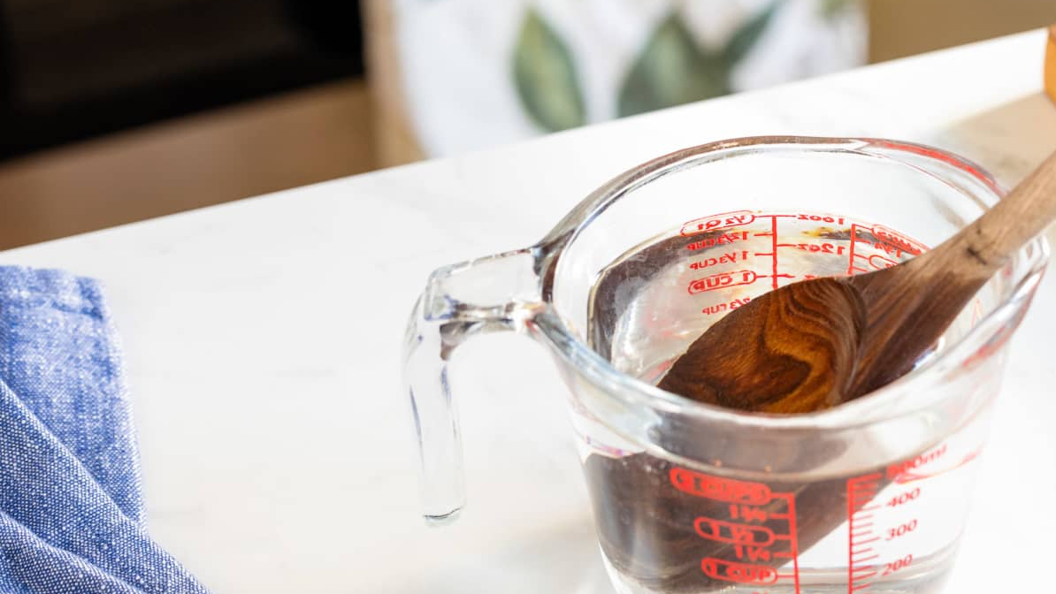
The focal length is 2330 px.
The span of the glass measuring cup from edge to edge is 12 cm.
